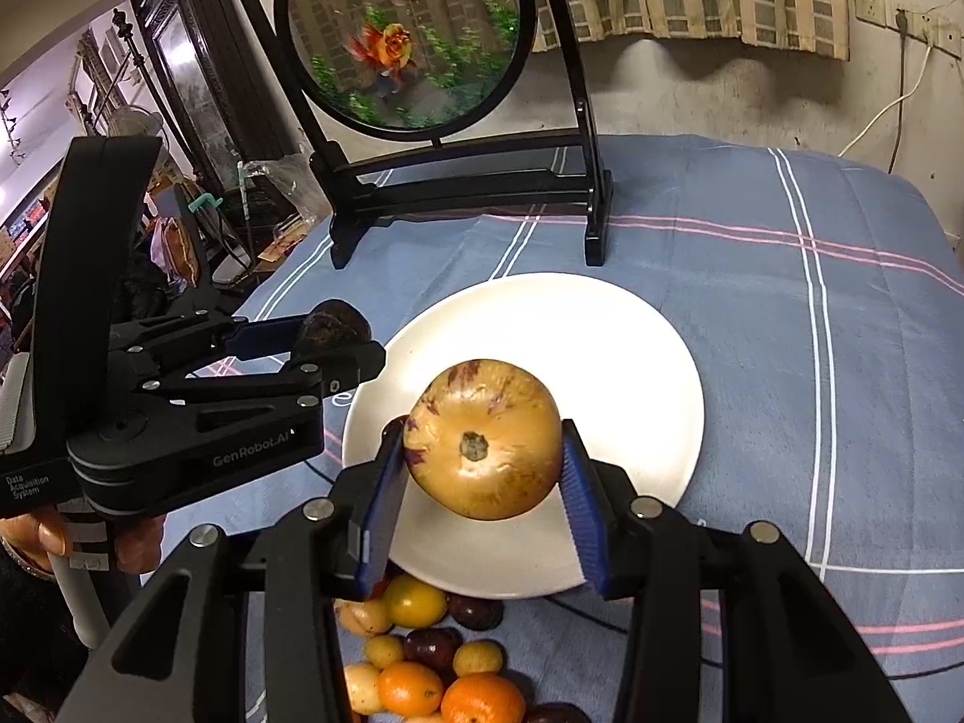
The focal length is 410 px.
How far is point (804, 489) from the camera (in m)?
0.184
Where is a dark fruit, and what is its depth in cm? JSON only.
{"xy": [481, 614], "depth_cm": 19.1}
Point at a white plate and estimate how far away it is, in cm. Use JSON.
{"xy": [613, 362], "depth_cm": 29.0}
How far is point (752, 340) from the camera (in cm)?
26.5
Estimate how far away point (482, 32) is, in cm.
30.8
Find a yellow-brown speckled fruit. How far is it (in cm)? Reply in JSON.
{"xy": [484, 443], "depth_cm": 10.0}
